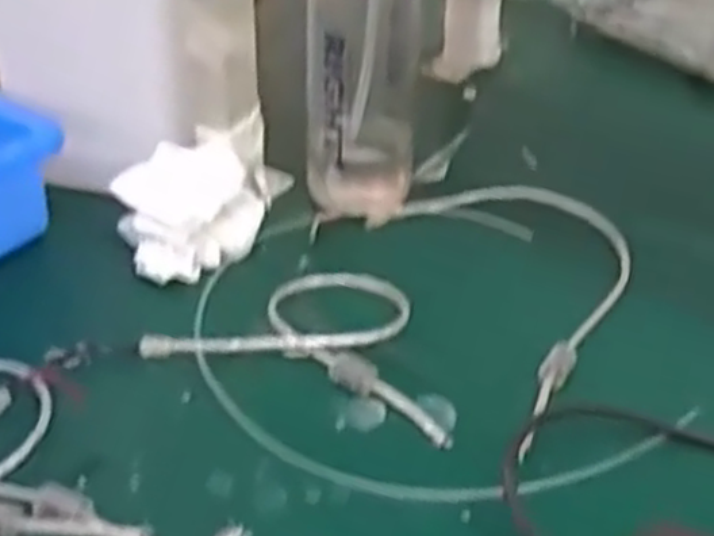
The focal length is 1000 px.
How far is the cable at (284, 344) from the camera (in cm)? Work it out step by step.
Edge pixels: (137, 344), (451, 439)
Physical size ~ 19.9 cm
Size in pixels = sqrt((451 - 137)**2 + (439 - 344)**2) = 328 px
Depth = focal length * physical size / size in pixels = 1000 * 19.9 / 328 = 60.7 cm
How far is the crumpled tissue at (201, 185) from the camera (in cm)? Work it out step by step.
Edge pixels: (133, 259), (293, 181)
Physical size ~ 11.7 cm
Size in pixels = sqrt((293 - 133)**2 + (259 - 181)**2) = 178 px
Depth = focal length * physical size / size in pixels = 1000 * 11.7 / 178 = 65.7 cm
